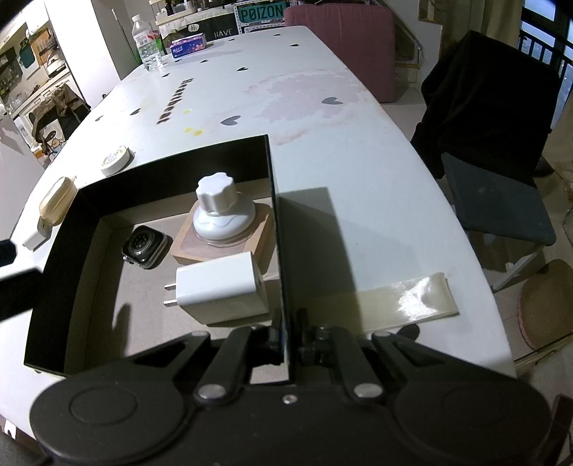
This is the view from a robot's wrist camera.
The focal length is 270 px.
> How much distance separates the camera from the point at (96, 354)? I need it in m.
It's roughly 0.168m from the lens.
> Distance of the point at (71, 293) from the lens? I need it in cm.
16.9cm or so.
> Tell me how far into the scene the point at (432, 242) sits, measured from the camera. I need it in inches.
I'd say 7.9in.
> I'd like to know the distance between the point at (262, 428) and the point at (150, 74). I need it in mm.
That's roughly 923mm.
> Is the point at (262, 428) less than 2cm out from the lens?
no
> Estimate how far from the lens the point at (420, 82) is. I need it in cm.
Maybe 174.7cm.
